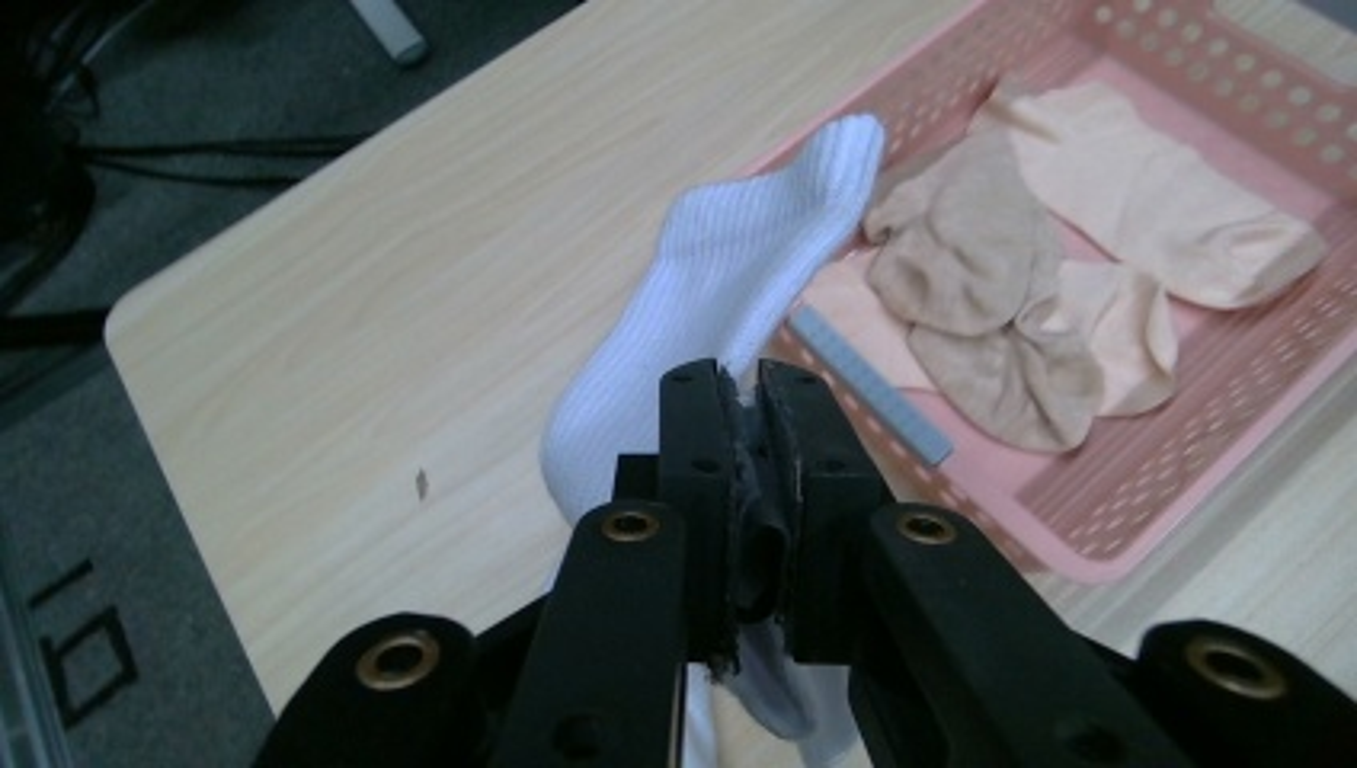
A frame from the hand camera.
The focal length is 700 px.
What's the camera's distance to the sock near (1124, 184), in metres?

0.370 m or so.

Give the true size of the sock near (1124, 184) along its longest axis. Give it in metres.

Around 0.171 m long.

What's the distance to the basket from the camera position, in metres?

I'd estimate 0.313 m.

